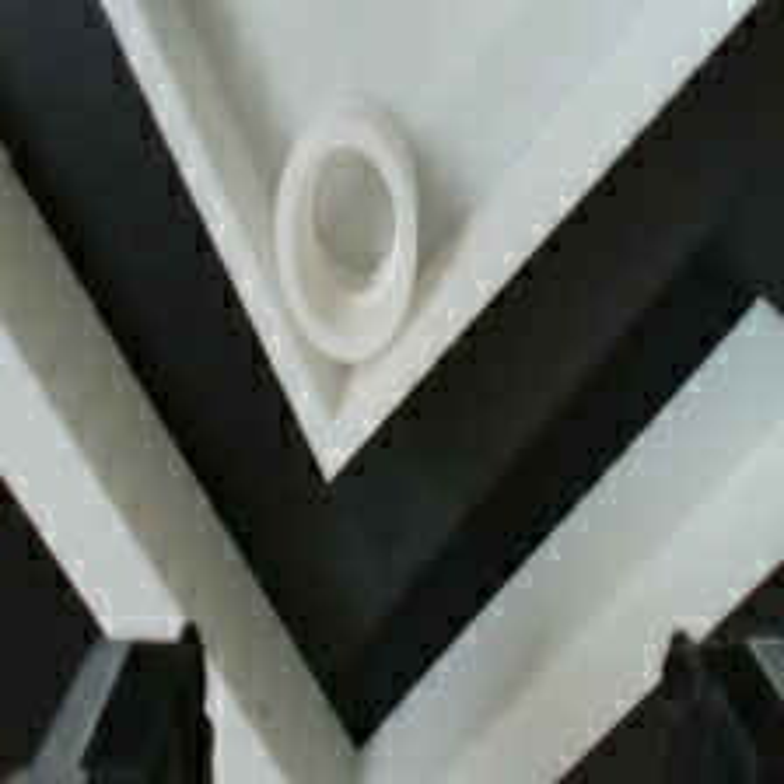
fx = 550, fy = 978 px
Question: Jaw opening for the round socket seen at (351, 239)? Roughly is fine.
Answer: Roughly 4 centimetres.

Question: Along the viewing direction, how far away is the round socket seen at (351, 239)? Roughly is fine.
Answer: Roughly 15 centimetres.

